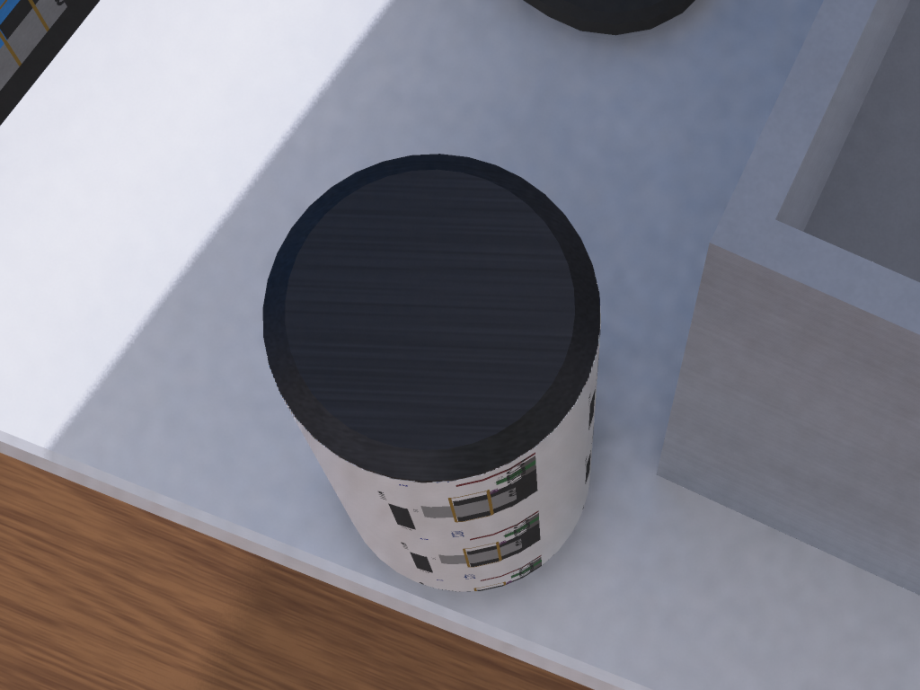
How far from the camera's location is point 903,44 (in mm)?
479

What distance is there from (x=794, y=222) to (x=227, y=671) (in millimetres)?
897

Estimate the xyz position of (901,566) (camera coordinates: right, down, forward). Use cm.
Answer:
(8.9, 4.5, 43.3)

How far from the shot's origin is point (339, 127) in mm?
483

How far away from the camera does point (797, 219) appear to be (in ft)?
1.283

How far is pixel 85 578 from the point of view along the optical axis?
125.1cm

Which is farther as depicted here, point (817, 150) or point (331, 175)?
point (331, 175)

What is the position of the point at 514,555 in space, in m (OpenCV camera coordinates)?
(0.011, 0.041, 0.419)

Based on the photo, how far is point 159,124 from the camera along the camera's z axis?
0.485m

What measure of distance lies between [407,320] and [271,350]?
0.072 ft

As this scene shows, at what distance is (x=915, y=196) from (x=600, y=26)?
79 mm

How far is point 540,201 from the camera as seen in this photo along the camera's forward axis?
0.338m

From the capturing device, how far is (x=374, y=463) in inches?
12.99

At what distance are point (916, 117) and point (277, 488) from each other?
16.2 centimetres

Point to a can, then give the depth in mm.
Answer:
(442,364), 330 mm

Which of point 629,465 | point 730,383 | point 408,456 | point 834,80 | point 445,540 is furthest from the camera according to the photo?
point 629,465

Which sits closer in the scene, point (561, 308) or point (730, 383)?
point (561, 308)

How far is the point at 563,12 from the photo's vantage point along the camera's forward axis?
47.9 centimetres
